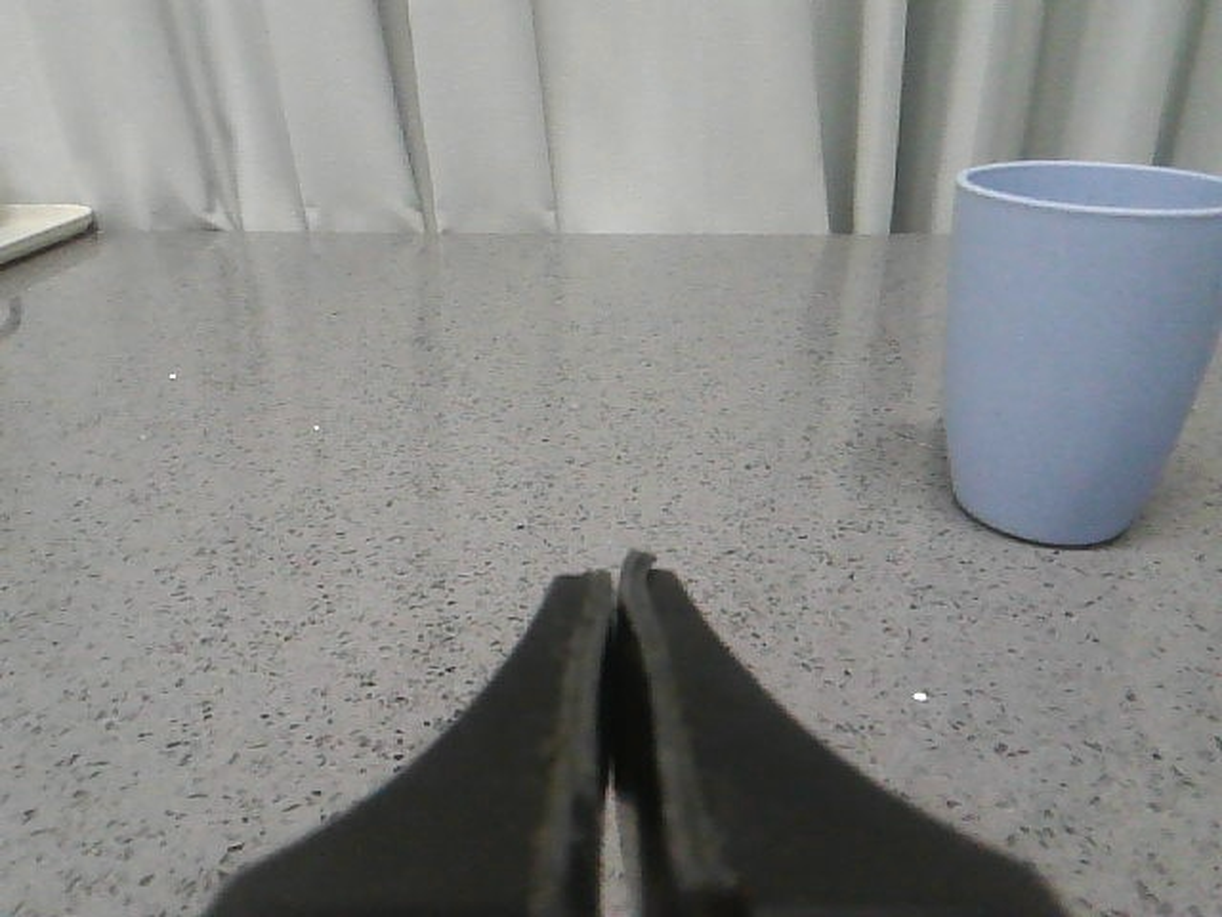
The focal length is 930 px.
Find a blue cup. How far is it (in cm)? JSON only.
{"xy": [1083, 319], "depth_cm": 25.0}
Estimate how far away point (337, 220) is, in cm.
68.0
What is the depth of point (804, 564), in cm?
28.1
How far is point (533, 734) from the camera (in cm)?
7.8
